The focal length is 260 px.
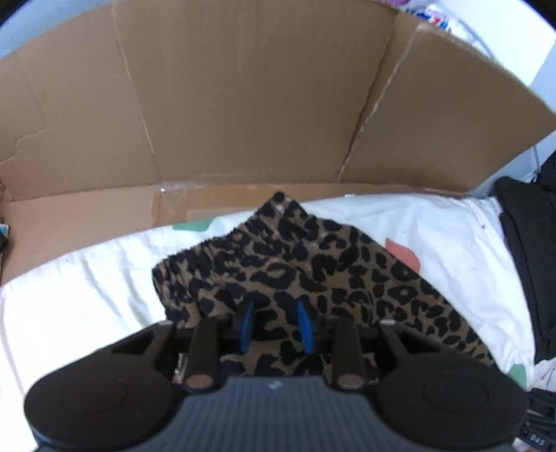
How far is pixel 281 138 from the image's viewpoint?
24.7 centimetres

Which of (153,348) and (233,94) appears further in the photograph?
(233,94)

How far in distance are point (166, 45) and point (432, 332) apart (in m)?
0.344

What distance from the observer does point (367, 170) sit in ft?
0.937

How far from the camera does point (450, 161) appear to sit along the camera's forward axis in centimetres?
25.3

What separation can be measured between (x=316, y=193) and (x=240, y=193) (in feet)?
0.291

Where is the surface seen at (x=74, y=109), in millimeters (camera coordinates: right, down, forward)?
(-180, -118, 154)

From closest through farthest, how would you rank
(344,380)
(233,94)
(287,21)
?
(344,380), (287,21), (233,94)

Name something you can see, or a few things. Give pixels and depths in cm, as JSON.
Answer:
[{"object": "leopard-print garment", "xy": [330, 264], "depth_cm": 21.2}, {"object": "flattened cardboard box", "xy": [243, 104], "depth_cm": 21.0}]

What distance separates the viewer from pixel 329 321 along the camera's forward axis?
0.108 m

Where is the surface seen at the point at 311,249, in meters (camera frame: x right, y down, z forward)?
(0.029, 0.006, 0.211)

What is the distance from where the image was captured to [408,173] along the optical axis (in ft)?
0.940

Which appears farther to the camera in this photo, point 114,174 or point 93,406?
point 114,174

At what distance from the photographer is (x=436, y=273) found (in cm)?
23.3

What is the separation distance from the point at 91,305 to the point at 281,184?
0.244m

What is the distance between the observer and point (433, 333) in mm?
200

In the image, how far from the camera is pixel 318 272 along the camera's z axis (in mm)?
207

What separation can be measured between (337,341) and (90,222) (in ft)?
0.980
